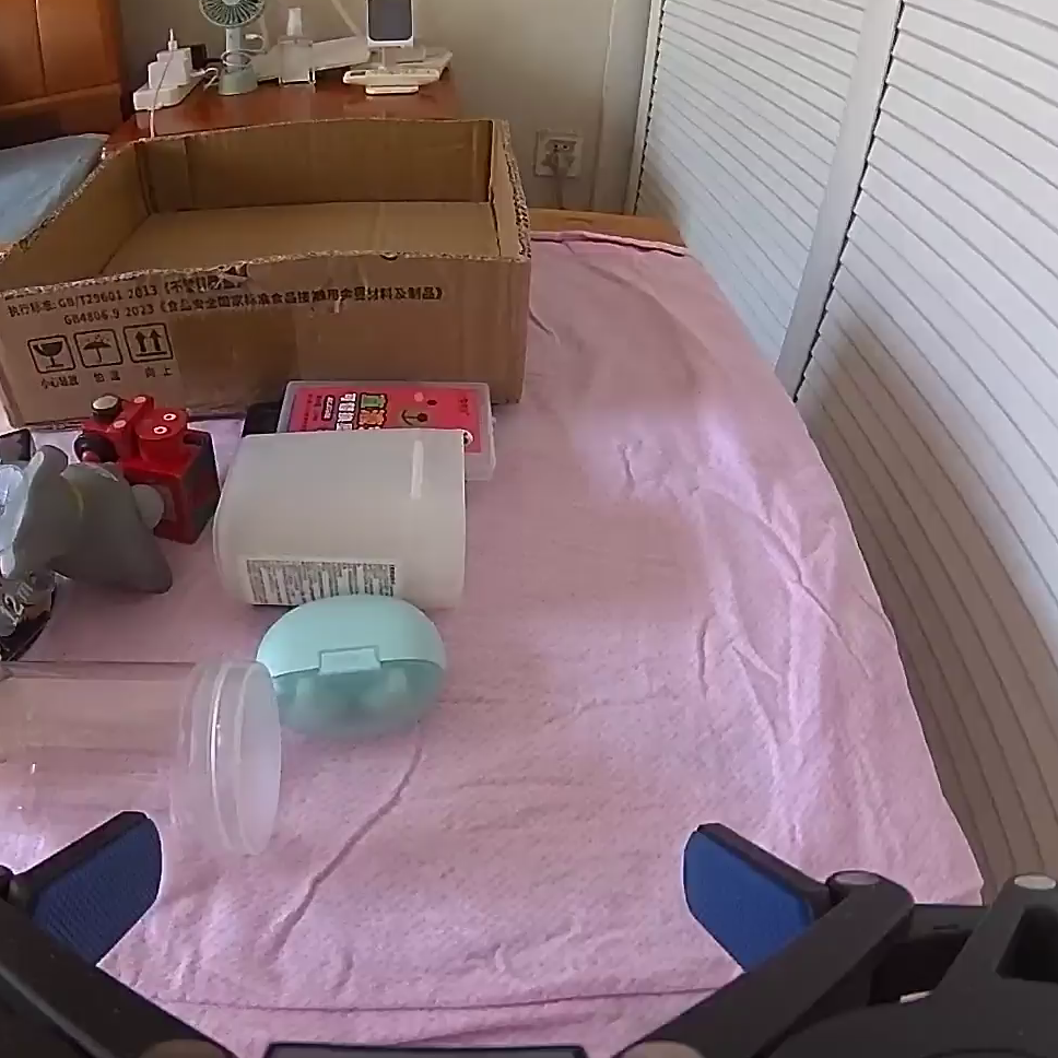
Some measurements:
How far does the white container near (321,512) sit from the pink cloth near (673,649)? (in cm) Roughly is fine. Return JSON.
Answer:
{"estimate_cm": 13}
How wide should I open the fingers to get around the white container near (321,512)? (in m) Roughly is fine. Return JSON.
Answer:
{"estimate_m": 0.08}
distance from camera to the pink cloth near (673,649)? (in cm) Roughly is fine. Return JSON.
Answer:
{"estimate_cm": 28}
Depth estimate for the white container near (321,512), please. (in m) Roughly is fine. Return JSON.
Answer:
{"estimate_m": 0.26}
